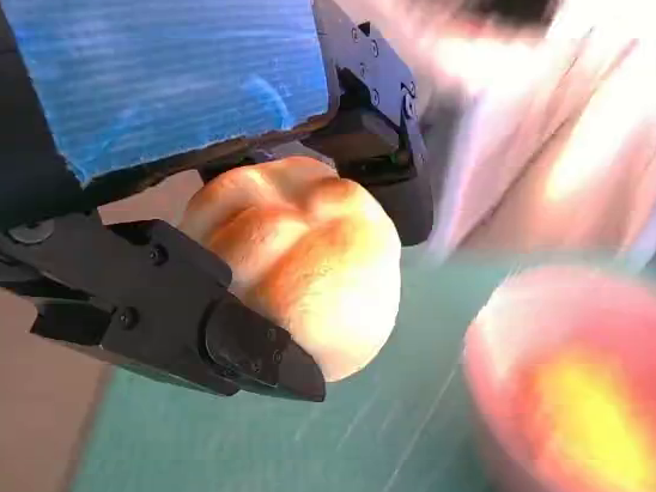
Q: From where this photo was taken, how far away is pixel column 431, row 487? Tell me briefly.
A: Estimated at 30.1 cm.
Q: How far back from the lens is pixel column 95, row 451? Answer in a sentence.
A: The camera is 30.2 cm from pixel column 95, row 451.
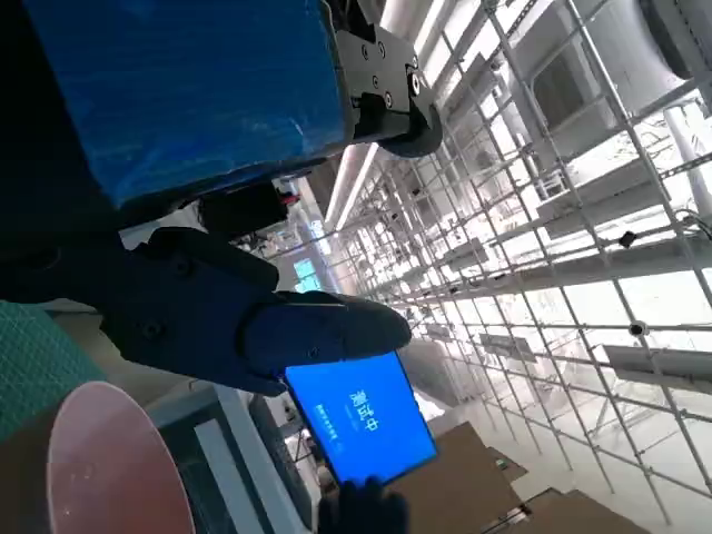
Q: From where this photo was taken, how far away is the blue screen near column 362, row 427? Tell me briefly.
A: Estimated at 118.3 cm.
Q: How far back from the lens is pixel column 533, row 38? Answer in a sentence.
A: The camera is 306.0 cm from pixel column 533, row 38.
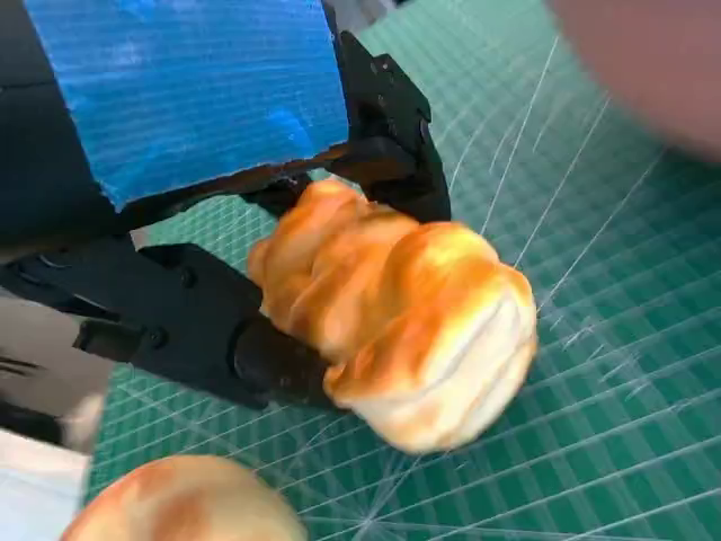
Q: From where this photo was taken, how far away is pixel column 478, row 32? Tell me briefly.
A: Estimated at 28.1 cm.
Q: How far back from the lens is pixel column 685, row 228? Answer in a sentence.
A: The camera is 14.4 cm from pixel column 685, row 228.
